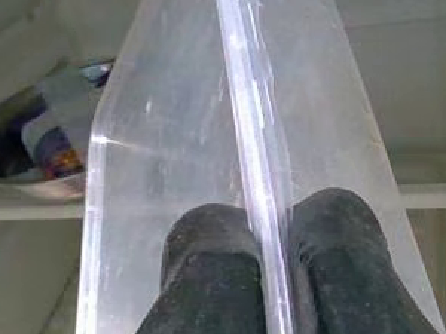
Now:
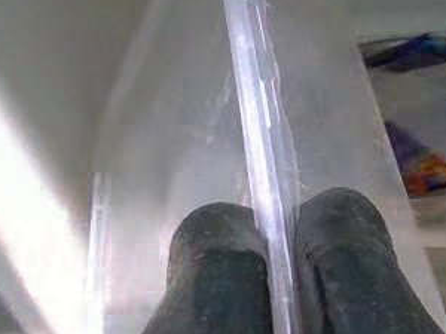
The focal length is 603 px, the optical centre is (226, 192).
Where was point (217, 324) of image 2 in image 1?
on the gripper
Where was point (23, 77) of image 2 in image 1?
out of view
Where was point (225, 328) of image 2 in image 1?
on the gripper
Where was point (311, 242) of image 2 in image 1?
on the gripper
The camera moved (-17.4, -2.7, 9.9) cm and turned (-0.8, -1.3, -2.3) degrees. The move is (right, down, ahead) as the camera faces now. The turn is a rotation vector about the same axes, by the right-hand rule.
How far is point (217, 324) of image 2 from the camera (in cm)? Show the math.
Match in image 1: it moves with the camera, so can't triangulate
Depth by eye ≈ 6.3 cm
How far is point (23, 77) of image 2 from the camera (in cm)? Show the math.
Match in image 1: out of view, so can't triangulate
Depth by eye ≈ 21.8 cm
